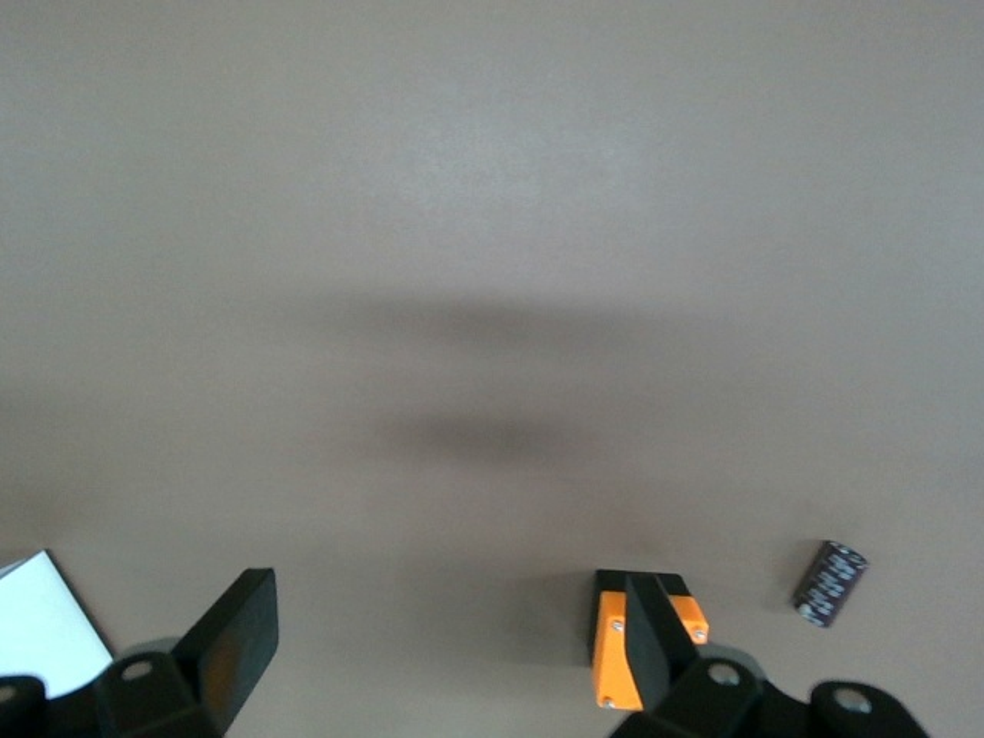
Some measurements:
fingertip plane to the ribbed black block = 278 mm
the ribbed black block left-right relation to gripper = Right
